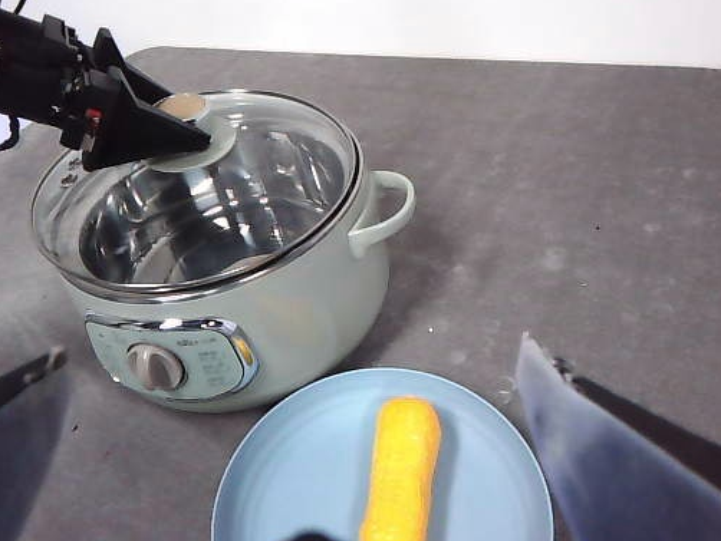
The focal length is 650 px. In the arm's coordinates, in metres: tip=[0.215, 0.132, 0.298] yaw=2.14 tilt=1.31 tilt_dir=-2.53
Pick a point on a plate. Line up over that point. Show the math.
Plate: pixel (263, 518)
Where the gripper would land: below the image
Gap right in the image ~ -0.069 m
Gap up in the image ~ 0.133 m
Image right, in the arm's axes = (cos(yaw), sin(yaw)) = (cos(2.14), sin(2.14)) = (-0.539, 0.842)
Image up, in the arm's axes = (-sin(yaw), cos(yaw)) = (-0.842, -0.539)
Move = gap right * image right + gap up * image up = -0.069 * (-0.539, 0.842) + 0.133 * (-0.842, -0.539) = (-0.075, -0.130) m
New position = tip + move = (0.215, 0.132) + (-0.075, -0.130) = (0.140, 0.002) m
Distance to move = sqrt((-0.075)**2 + (-0.130)**2) = 0.150 m
Lined up before moving (within 0.02 m)? 0.150 >= 0.02, so no
